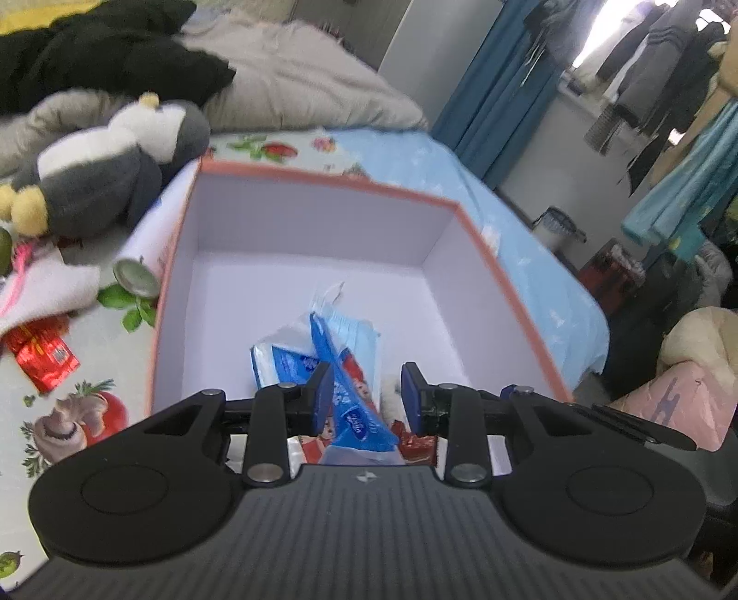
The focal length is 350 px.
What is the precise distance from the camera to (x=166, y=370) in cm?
19.3

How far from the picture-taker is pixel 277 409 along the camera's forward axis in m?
0.085

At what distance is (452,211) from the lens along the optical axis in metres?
0.415

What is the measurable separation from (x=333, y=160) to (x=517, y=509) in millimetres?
645

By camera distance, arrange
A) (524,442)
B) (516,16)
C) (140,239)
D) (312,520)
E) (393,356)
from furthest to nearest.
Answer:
(516,16)
(393,356)
(140,239)
(524,442)
(312,520)

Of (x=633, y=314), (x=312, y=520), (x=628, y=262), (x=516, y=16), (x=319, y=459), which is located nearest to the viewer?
(x=312, y=520)

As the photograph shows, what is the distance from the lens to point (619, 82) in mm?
995

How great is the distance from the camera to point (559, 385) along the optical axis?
263 millimetres

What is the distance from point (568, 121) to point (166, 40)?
2.236 m

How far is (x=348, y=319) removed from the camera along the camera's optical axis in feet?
1.219

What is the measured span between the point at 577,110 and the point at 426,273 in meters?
2.068

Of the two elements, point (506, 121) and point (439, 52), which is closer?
point (439, 52)

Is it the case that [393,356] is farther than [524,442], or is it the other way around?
[393,356]

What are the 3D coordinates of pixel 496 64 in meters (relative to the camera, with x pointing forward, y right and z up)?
(1.851, 0.865, 1.528)

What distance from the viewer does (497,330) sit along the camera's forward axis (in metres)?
0.344

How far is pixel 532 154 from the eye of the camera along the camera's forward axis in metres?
2.039

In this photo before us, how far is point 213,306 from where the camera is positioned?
329 mm

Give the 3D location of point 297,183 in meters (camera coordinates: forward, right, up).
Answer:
(0.337, -0.072, 0.110)

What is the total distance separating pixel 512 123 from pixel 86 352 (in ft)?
7.795

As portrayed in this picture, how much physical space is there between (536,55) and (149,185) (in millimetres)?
1975

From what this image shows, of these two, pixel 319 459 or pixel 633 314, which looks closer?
pixel 319 459

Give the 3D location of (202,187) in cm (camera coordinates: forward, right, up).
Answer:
(30.3, -16.4, 10.2)

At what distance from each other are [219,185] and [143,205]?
0.393ft
